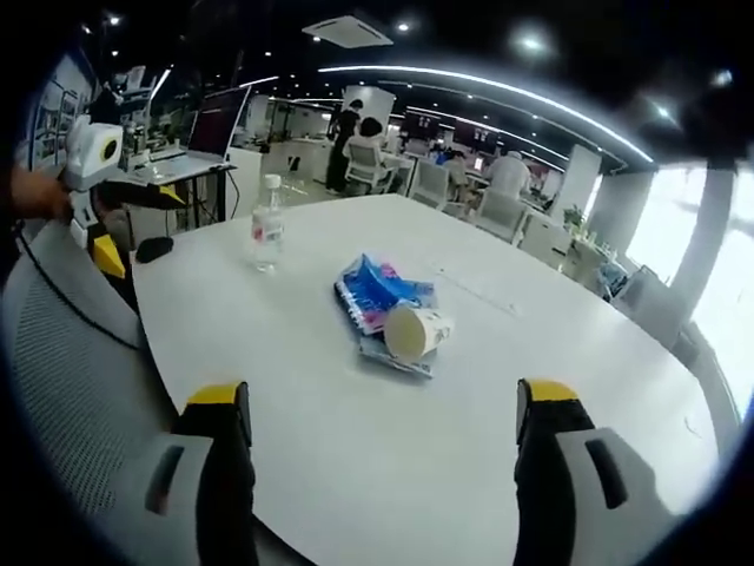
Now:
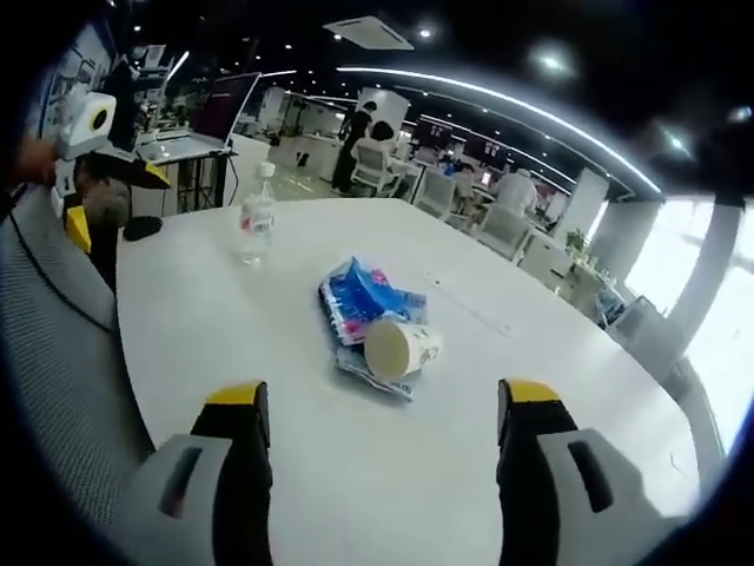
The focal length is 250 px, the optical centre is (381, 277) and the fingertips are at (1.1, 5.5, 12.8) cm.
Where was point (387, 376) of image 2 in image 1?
[407, 358]
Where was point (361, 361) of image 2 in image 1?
[382, 347]
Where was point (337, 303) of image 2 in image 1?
[354, 298]
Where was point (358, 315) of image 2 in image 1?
[374, 306]
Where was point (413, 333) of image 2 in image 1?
[427, 317]
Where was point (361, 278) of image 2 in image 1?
[373, 273]
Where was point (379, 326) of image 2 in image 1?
[396, 313]
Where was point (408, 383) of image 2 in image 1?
[426, 362]
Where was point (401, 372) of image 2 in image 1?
[419, 352]
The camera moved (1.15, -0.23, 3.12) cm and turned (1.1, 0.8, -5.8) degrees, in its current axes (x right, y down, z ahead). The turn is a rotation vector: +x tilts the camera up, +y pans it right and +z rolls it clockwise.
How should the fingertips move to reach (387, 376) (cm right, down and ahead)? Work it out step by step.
Match in image 1: (407, 358)
Lens distortion: too large to triangulate
Estimated depth ≈ 26.7 cm
Right of the camera ≈ 0.6 cm
Down from the camera ≈ 11.2 cm
From the fingertips = (right, down, depth) - fingertips = (0.6, 11.2, 26.7) - (1.1, 5.5, 12.8) = (-0.5, 5.7, 13.9) cm
Between the fingers? no
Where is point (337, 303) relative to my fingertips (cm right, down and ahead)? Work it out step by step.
Match in image 1: (354, 298)
Lens distortion: too large to triangulate
Estimated depth ≈ 36.0 cm
Right of the camera = (x - centre x) * depth / focal length = (337 - 381) * 36.0 / 250 = -6.3 cm
Down from the camera = (y - centre y) * depth / focal length = (303 - 277) * 36.0 / 250 = 3.7 cm
From the fingertips = (right, down, depth) - fingertips = (-6.3, 3.7, 36.0) - (1.1, 5.5, 12.8) = (-7.4, -1.8, 23.2) cm
Between the fingers? no
